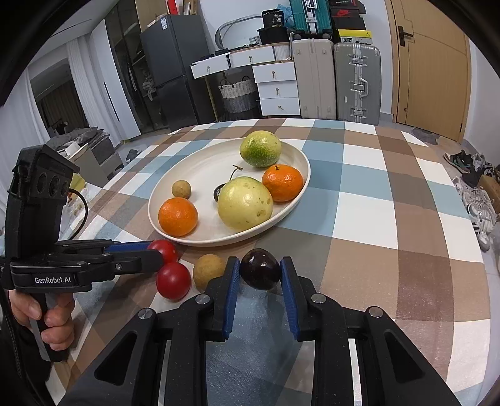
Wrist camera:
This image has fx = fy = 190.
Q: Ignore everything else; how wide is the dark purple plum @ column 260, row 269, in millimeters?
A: 28
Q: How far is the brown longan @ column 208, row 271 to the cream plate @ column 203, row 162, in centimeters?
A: 20.9
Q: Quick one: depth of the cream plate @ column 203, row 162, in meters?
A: 0.295
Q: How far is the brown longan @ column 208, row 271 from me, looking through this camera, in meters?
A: 0.140
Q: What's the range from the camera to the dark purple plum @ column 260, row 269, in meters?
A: 0.113
